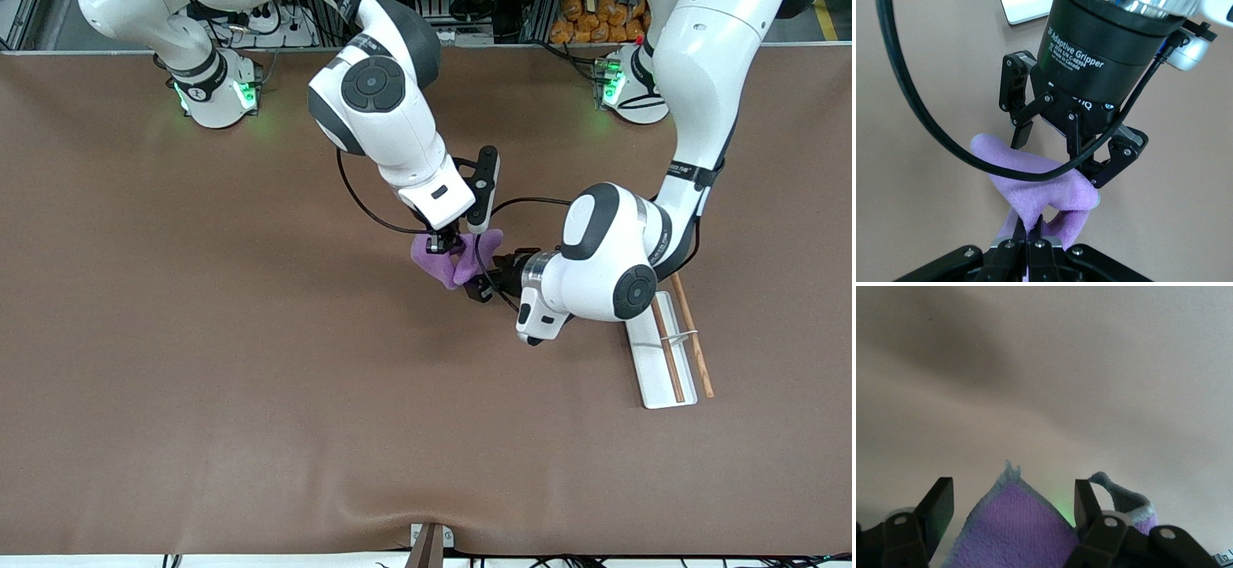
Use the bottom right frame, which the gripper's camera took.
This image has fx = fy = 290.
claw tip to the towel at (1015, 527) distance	2.2 cm.
